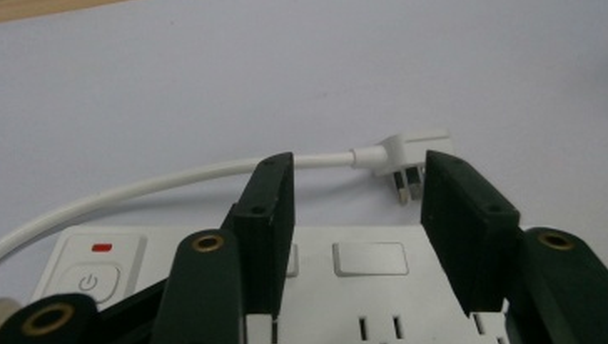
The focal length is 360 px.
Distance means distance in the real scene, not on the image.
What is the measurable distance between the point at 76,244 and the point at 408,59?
0.812 ft

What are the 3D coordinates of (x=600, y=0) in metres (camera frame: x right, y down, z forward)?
(0.335, -0.194, 0.384)

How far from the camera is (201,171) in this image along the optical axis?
172 mm

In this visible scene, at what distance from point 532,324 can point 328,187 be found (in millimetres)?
137

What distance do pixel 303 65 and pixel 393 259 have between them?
0.551 ft

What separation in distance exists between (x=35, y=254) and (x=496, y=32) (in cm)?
37.1

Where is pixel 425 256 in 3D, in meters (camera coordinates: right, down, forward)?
(0.050, 0.035, 0.149)

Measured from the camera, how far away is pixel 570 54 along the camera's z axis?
0.306 meters

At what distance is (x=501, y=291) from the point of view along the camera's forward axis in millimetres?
75

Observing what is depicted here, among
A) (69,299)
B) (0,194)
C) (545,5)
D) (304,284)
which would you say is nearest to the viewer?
(69,299)

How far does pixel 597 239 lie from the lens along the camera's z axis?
18.8 cm

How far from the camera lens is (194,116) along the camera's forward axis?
225 mm

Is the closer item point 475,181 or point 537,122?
point 475,181

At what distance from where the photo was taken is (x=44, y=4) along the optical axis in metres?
0.324

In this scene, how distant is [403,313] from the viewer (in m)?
0.134

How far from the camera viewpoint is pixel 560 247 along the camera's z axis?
0.065 m

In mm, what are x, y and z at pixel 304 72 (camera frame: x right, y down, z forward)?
(1, -72, 260)

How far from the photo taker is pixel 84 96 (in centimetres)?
22.9

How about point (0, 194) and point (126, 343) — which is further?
point (0, 194)

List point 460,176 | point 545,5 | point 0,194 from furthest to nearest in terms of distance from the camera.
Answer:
point 545,5, point 0,194, point 460,176

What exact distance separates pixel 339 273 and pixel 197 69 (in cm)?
18.0

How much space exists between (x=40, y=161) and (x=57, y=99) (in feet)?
0.162

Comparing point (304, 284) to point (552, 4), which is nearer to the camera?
point (304, 284)
